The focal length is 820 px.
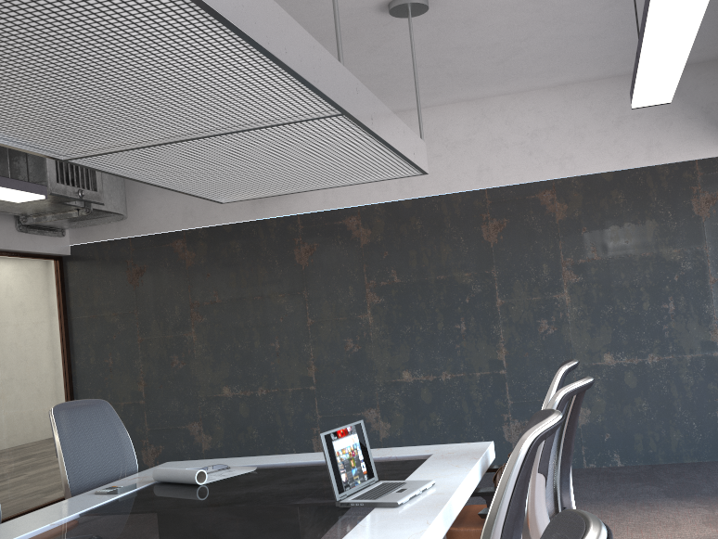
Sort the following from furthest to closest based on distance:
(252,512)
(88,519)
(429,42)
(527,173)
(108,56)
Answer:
(527,173) > (429,42) > (88,519) > (252,512) > (108,56)

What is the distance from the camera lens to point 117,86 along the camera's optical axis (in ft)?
9.36

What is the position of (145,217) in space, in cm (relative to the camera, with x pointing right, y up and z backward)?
(-213, 52, -832)

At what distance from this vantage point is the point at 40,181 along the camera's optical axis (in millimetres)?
6287

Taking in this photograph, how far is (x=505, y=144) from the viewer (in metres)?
7.34

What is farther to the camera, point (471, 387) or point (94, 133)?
point (471, 387)

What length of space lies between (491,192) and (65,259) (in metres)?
4.40

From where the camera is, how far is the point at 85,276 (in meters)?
8.49

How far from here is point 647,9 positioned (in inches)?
119

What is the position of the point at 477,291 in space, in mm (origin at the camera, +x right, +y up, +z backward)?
(1065, -201, -7362)

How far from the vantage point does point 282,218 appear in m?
7.91

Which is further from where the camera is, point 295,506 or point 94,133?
point 94,133

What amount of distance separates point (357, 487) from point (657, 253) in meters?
4.61

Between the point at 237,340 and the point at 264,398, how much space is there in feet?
2.05

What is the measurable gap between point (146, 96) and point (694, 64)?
215 inches

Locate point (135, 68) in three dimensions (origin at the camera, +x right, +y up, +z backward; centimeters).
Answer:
(-71, 65, -268)

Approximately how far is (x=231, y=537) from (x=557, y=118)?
17.8 feet

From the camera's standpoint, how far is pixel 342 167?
15.2 ft

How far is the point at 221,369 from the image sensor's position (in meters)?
8.03

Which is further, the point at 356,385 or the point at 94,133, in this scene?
the point at 356,385

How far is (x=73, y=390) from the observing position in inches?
334

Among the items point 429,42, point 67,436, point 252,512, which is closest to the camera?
point 252,512

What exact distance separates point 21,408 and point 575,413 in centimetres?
623
